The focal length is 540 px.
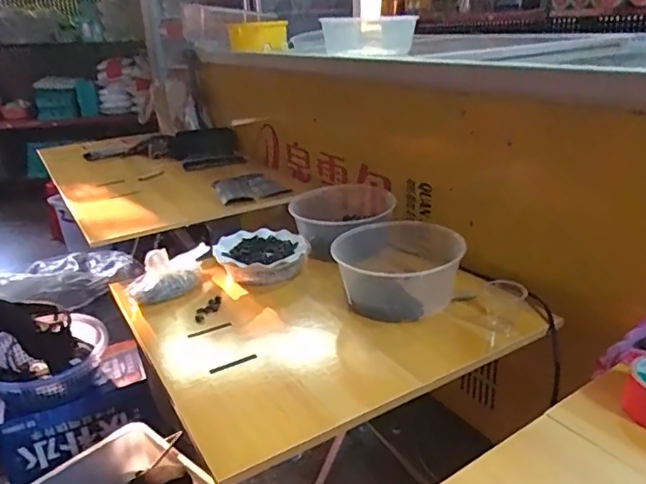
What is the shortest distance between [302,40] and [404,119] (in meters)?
0.80

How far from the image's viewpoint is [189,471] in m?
0.83

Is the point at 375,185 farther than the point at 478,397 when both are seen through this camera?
Yes

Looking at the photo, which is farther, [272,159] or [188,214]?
[272,159]

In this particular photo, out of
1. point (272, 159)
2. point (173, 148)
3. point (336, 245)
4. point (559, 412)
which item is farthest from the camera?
point (173, 148)

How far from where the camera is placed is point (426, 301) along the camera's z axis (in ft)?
3.24

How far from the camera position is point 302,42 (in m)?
2.15

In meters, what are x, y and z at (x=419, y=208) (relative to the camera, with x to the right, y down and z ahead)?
(0.219, -0.076, 1.226)

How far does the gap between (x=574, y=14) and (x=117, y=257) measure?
7.366 feet

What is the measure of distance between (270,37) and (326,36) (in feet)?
1.85

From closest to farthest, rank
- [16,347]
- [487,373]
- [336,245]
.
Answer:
[336,245] < [487,373] < [16,347]

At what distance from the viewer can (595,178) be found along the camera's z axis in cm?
105.3

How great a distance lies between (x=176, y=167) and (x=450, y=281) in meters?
1.26

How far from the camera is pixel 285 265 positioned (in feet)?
3.59

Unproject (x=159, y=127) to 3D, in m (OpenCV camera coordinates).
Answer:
(-0.725, -0.506, 2.393)

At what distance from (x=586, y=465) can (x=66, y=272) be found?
6.543 feet

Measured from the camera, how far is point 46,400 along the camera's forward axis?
4.048 ft

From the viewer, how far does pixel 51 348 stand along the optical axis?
134.6 cm

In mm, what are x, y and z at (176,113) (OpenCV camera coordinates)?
(-639, -561, 2363)

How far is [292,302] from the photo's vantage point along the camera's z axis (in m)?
1.07

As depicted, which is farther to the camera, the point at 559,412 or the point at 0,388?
the point at 0,388

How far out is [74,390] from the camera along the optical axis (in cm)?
126.3

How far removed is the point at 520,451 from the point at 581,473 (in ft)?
0.19
